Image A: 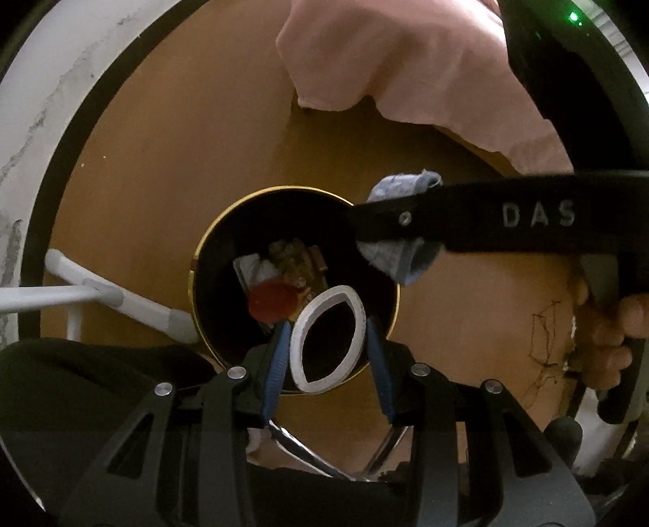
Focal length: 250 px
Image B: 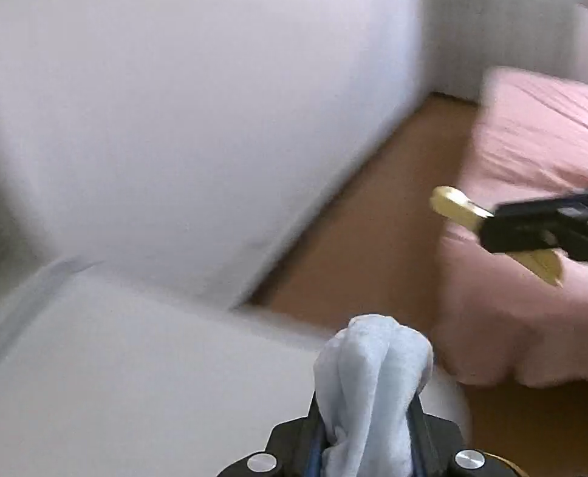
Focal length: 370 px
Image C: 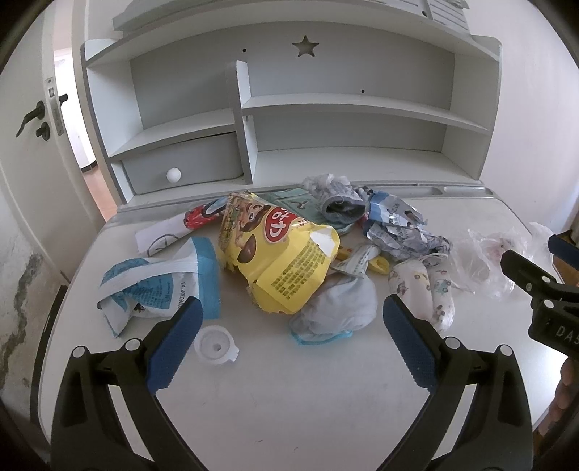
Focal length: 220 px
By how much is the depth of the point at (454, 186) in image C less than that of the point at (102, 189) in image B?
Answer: 27.0 centimetres
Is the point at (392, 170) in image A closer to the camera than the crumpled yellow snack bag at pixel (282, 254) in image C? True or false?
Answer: false
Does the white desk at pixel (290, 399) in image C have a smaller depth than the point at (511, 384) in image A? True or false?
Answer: true
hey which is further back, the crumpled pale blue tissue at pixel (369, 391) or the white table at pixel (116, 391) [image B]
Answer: the white table
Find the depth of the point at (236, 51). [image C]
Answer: 29.8 centimetres
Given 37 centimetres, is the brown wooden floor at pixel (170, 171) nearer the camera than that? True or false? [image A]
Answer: false
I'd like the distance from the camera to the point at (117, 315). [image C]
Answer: 15.3 centimetres
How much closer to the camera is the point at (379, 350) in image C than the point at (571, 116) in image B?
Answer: 92.2 centimetres
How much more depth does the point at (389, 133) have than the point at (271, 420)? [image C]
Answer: 31.6 centimetres
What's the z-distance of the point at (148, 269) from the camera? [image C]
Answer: 14.3 centimetres
